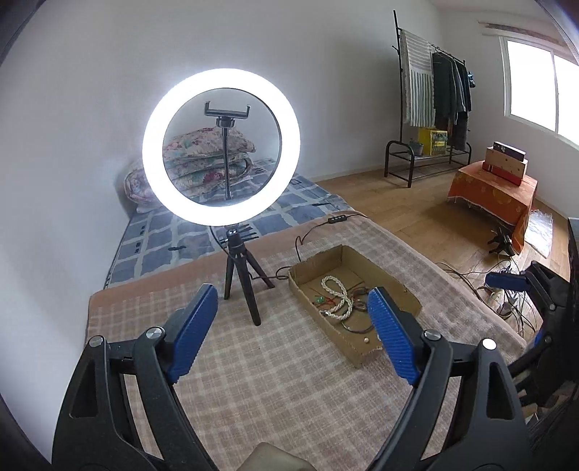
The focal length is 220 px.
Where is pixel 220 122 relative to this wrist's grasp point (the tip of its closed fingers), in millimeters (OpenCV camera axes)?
(-105, -193, 163)

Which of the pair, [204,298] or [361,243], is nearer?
[204,298]

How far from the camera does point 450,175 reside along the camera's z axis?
2.025 m

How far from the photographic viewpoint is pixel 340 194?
1.745 m

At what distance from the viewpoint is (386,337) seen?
0.087 metres

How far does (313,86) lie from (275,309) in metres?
1.748

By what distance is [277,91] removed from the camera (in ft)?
0.988

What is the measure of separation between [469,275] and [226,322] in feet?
3.654

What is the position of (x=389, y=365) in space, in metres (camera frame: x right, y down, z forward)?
(0.181, 0.248, 0.322)

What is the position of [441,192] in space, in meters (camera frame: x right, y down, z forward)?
(1.350, -0.323, 1.650)

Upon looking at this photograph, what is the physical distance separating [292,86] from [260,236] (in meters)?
1.375

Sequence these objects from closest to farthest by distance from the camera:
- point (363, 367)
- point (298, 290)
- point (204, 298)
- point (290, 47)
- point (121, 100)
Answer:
point (204, 298), point (363, 367), point (298, 290), point (121, 100), point (290, 47)

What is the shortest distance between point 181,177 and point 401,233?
4.192ft

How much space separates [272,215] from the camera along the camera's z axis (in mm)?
873

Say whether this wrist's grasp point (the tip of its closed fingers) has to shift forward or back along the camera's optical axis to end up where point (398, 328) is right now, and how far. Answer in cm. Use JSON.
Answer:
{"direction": "back", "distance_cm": 5.2}

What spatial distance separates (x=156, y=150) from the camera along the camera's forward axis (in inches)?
10.48

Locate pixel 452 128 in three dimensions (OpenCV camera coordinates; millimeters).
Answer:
(1785, -1107, 1803)

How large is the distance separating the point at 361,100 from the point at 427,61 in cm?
86.8

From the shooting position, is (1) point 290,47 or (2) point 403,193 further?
(2) point 403,193

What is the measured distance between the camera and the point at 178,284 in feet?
1.784

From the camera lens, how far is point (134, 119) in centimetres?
112.1

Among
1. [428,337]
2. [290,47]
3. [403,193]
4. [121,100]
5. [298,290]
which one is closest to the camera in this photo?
[428,337]

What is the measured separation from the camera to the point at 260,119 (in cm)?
154.9

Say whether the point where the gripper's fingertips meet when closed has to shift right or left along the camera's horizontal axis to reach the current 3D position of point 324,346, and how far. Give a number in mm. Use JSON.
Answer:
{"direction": "right", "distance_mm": 64}

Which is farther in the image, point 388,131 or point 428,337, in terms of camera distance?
point 388,131

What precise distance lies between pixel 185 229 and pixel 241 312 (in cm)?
51.3

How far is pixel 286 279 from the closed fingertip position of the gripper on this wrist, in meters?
0.425
